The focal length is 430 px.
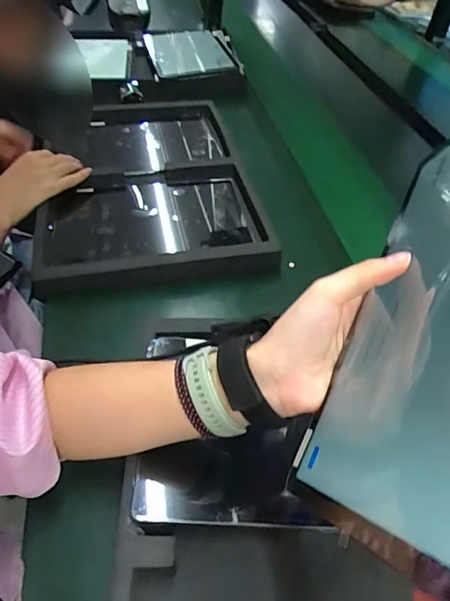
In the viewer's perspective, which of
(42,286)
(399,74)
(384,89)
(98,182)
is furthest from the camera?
(399,74)

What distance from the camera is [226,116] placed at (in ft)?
2.67

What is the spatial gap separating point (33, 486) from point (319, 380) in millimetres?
231

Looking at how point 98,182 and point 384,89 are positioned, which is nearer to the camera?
point 98,182

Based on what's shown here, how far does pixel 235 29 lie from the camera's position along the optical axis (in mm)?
1218

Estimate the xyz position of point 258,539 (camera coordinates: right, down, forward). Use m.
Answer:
(0.026, 0.185, 0.336)

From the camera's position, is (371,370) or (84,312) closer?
(371,370)

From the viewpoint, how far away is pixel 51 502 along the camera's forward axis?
36.1cm

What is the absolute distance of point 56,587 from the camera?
13.28 inches

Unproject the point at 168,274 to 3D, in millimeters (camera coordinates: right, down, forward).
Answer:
(-67, -31, 515)

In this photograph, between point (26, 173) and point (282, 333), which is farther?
point (26, 173)

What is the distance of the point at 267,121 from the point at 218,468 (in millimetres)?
652

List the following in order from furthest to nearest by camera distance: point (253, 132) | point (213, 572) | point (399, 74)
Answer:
point (399, 74) > point (253, 132) > point (213, 572)

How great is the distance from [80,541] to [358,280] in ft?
0.98

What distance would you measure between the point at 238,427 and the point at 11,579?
0.36 meters

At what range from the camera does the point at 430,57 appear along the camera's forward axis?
1159 mm

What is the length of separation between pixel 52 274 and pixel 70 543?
0.27m

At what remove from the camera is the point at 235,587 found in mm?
321

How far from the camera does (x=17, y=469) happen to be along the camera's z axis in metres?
0.30

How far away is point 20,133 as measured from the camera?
0.77m

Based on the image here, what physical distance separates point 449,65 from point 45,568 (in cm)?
138.1

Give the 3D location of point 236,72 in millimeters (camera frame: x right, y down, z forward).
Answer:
(22, -455, 865)

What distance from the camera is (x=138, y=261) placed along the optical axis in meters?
0.52
